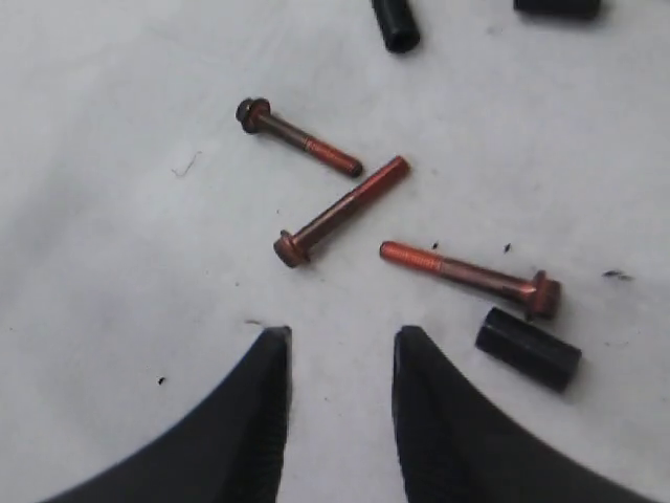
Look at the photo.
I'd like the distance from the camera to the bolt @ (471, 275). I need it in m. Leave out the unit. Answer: 0.203
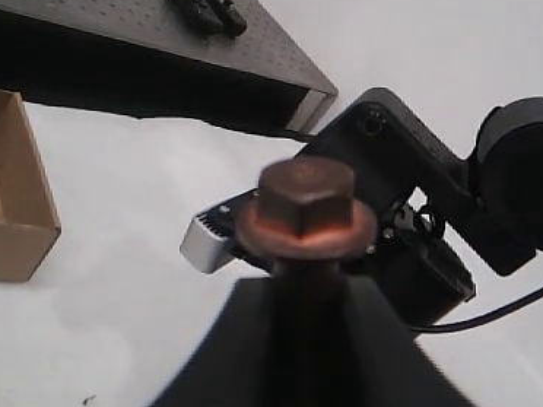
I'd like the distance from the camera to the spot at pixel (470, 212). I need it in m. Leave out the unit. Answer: 0.315
